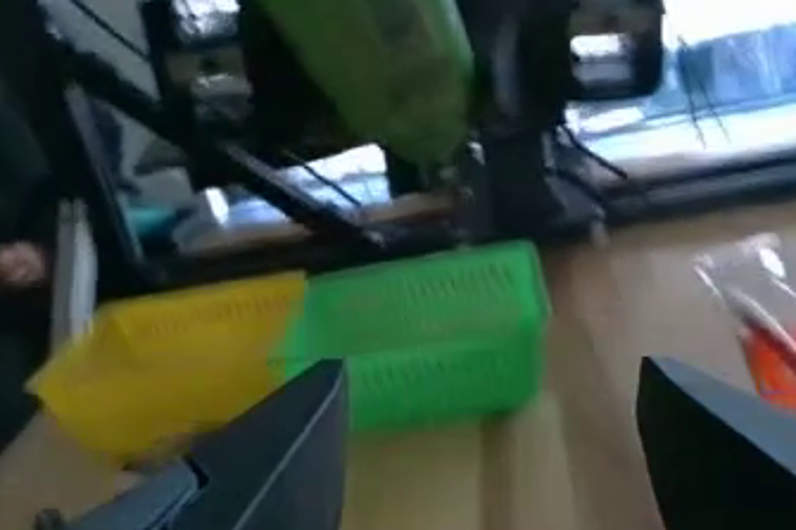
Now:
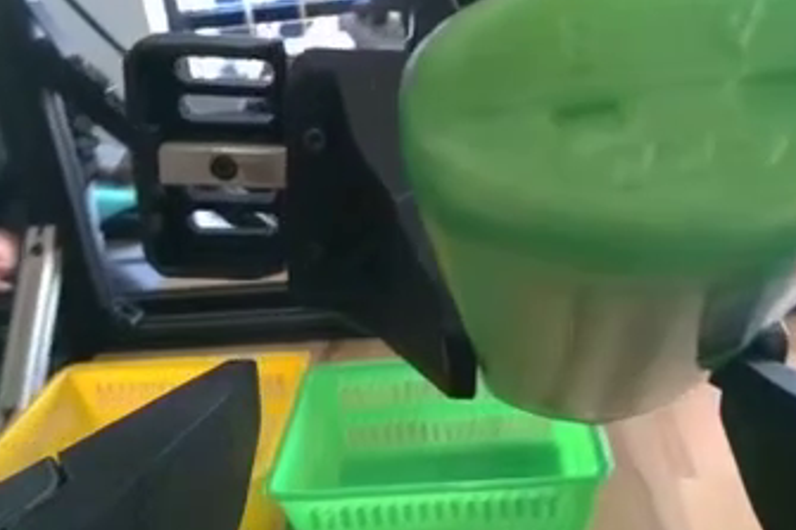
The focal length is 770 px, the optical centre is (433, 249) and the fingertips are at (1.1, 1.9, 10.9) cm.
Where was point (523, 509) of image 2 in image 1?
[482, 360]
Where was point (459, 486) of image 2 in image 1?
[430, 346]
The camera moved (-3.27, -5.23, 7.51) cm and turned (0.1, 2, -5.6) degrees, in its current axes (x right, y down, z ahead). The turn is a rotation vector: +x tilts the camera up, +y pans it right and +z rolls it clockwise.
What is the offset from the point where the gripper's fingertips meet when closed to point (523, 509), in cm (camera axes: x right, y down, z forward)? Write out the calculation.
Match in image 1: (482, 360)
Lens distortion: small
Corrected for the turn = (482, 360) rotated by (-0.1, -2, 5.6) degrees = (444, 364)
Parallax in y = 364 - 509 = -145 px
Pixels from centre = 364 - 249 = 115 px
Depth = (focal length * move down - pixels from centre * move ahead) / parallax = (770 * (-5.23) - 115 * 7.51) / (-145) = (-4027.1 - 863.65) / (-145) = -4890.75 / (-145) = 33.7 cm
Right of the camera = (x - centre x) * depth / focal length = (523 - 433) * 33.7 / 770 = 3.9 cm
Down from the camera = (y - centre y) * depth / focal length = (509 - 249) * 33.7 / 770 = 11.4 cm
Offset = (right, down, depth) - fingertips = (3.9, 11.4, 33.7) - (1.1, 1.9, 10.9) = (2.8, 9.5, 22.8) cm
Between the fingers? no
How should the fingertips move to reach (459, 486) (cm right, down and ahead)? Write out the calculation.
Match in image 1: (430, 346)
Lens distortion: small
Corrected for the turn = (430, 346) rotated by (-0.1, -2, 5.6) degrees = (394, 345)
Parallax in y = 345 - 486 = -141 px
Pixels from centre = 345 - 249 = 96 px
Depth = (focal length * move down - pixels from centre * move ahead) / parallax = (770 * (-5.23) - 96 * 7.51) / (-141) = (-4027.1 - 720.96) / (-141) = -4748.06 / (-141) = 33.7 cm
Right of the camera = (x - centre x) * depth / focal length = (459 - 433) * 33.7 / 770 = 1.1 cm
Down from the camera = (y - centre y) * depth / focal length = (486 - 249) * 33.7 / 770 = 10.4 cm
Offset = (right, down, depth) - fingertips = (1.1, 10.4, 33.7) - (1.1, 1.9, 10.9) = (0.0, 8.5, 22.8) cm
Between the fingers? no
